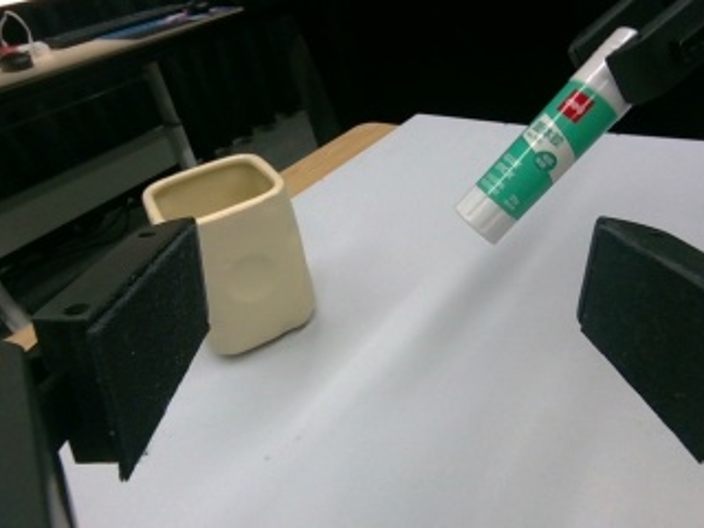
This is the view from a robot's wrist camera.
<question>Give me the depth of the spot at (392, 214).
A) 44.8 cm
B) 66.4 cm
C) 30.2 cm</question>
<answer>A)</answer>
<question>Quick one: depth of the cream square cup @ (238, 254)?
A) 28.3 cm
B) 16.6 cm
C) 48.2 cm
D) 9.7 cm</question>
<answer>A)</answer>
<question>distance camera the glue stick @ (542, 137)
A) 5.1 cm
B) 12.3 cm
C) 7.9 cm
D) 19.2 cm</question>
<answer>D)</answer>
